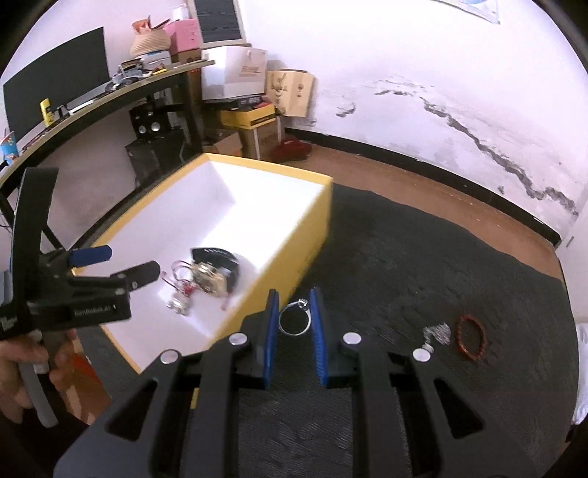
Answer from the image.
measured depth of pixel (x=459, y=109) (centimetres): 91.3
dark mat position in the image: (x=423, y=264)
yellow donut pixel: Yellow donut not visible
pixel (x=297, y=343) distance from viewpoint (centimetres): 24.9
